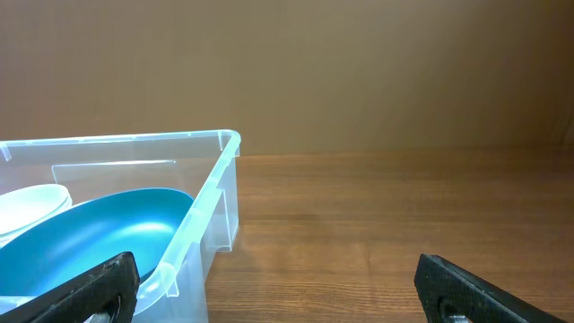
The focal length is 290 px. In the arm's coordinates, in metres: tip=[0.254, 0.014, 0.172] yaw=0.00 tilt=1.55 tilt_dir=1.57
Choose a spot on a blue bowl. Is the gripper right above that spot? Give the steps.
Blue bowl: at (128, 221)
Spot straight below the gripper: below the picture
Offset right in the picture ≈ -0.212 m
Offset up in the picture ≈ 0.233 m
Picture right, in the arm's axes = (cos(yaw), sin(yaw)) = (cos(0.00), sin(0.00)) = (1.000, 0.000)
Picture up, in the arm's axes = (-sin(yaw), cos(yaw)) = (0.000, 1.000)
Move = offset right × picture right + offset up × picture up = -0.212 × (1.000, 0.000) + 0.233 × (0.000, 1.000) = (-0.212, 0.233) m
Goal = tip + move = (0.254, 0.014) + (-0.212, 0.233) = (0.042, 0.247) m
Distance to move = √((-0.212)² + 0.233²) = 0.315 m
Lined up (within 0.02 m)? 0.315 ≥ 0.02, so no
